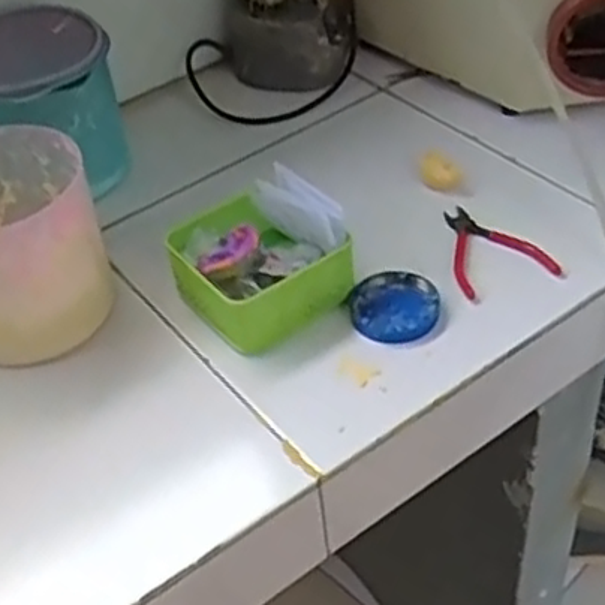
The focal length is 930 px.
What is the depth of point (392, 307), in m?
0.816
